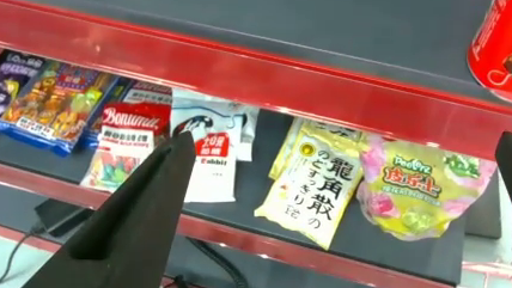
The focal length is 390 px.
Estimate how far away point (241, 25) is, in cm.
26.6
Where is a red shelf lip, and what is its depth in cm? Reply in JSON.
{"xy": [414, 112], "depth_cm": 25.4}
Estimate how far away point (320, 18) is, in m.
0.272
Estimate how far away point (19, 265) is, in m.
1.082
